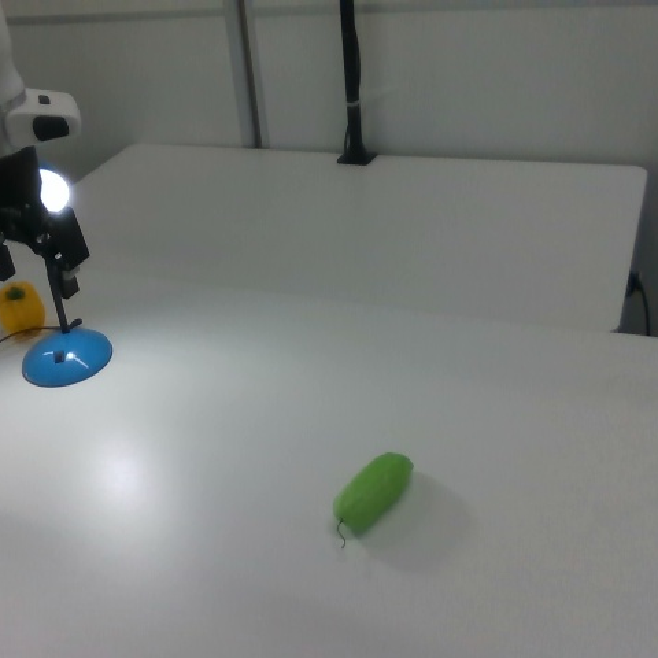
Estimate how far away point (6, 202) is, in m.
0.806
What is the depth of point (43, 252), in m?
0.844
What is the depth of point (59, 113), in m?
0.777
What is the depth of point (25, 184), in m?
0.808
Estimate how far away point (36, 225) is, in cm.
83.1
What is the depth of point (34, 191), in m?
0.820
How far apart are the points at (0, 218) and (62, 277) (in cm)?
8.5
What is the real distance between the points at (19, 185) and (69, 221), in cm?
5.8
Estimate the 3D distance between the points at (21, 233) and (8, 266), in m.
0.098
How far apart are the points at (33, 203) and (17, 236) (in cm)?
4.3
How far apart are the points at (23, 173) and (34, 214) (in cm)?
4.3
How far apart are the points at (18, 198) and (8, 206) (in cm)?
1.2
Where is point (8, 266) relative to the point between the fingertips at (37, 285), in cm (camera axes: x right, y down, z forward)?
-3.6, -2.2, 1.6
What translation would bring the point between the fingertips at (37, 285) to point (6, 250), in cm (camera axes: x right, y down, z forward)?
-3.6, -4.0, 0.6
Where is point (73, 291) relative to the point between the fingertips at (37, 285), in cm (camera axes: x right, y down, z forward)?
4.6, 0.7, -3.3
